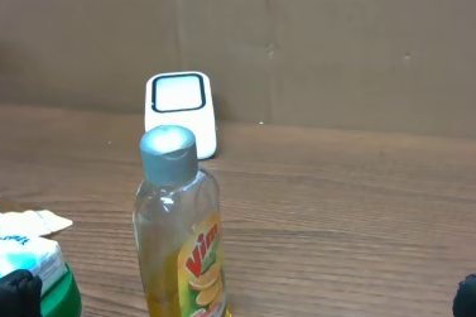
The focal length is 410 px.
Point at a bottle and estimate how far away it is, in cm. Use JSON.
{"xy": [178, 227], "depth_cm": 23.6}
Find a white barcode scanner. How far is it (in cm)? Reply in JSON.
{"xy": [178, 90], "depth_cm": 57.1}
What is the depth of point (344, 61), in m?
0.585
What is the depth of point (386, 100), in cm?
59.2
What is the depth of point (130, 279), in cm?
35.4
